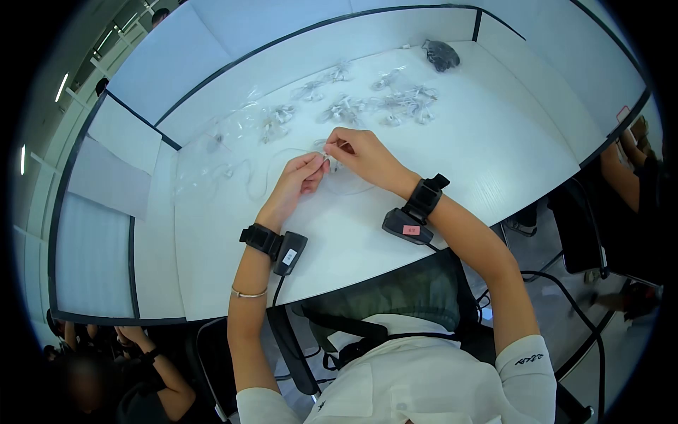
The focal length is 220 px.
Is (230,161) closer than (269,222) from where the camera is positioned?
No

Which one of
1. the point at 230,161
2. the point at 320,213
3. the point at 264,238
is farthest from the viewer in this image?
the point at 230,161

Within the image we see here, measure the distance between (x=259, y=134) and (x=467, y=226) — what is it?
1.380 ft

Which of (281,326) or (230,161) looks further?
(230,161)

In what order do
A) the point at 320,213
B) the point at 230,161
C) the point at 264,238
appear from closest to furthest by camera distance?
the point at 264,238, the point at 320,213, the point at 230,161

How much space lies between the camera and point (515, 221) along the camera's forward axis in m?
0.707

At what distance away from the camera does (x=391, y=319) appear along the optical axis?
35.6cm

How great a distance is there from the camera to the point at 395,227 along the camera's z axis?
0.924 ft

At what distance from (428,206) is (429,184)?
0.096 feet

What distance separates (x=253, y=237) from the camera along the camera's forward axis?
0.961 ft

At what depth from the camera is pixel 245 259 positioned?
0.980ft

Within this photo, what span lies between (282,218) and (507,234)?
945mm

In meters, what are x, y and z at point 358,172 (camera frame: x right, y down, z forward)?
(0.022, -0.051, 0.292)

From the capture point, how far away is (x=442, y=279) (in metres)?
0.405

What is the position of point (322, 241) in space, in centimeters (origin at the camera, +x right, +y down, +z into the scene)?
(-3.2, 4.8, 34.0)

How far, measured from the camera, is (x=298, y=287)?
0.323 m

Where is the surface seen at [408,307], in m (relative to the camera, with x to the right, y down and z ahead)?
(0.126, 0.184, 0.370)

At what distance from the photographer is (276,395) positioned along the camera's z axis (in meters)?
0.191

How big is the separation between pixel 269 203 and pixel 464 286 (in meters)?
0.511

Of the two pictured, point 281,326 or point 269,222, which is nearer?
point 269,222

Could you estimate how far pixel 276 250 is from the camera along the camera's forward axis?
0.308 metres

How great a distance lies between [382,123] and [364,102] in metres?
0.065

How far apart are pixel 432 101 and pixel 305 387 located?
2.091 ft
